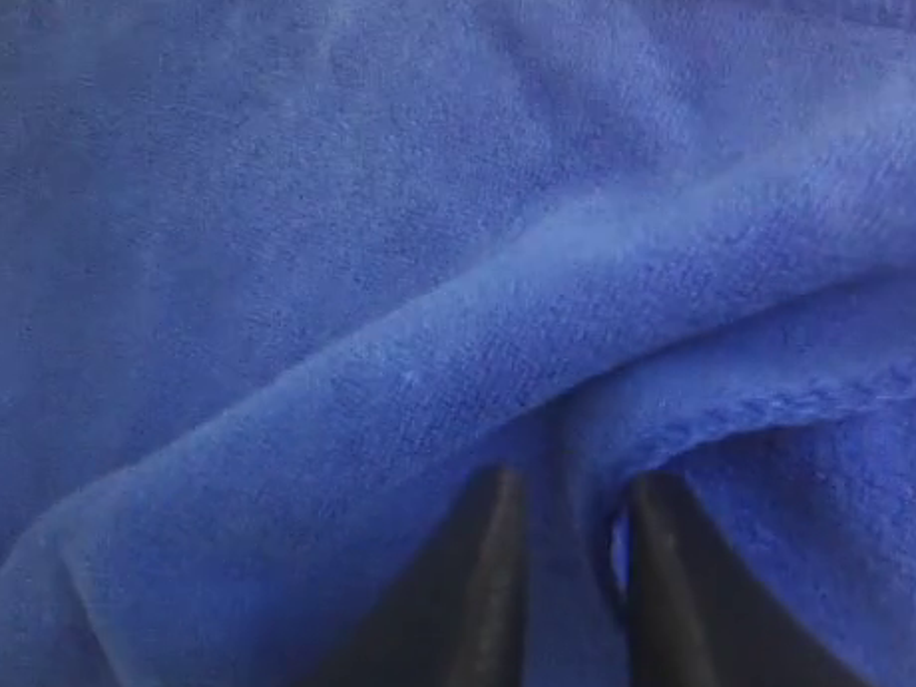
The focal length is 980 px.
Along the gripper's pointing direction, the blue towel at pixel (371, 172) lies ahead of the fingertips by 6.4 centimetres.
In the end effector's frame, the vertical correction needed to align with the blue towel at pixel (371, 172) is 3.1 centimetres up.
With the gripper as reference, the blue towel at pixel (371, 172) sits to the left.
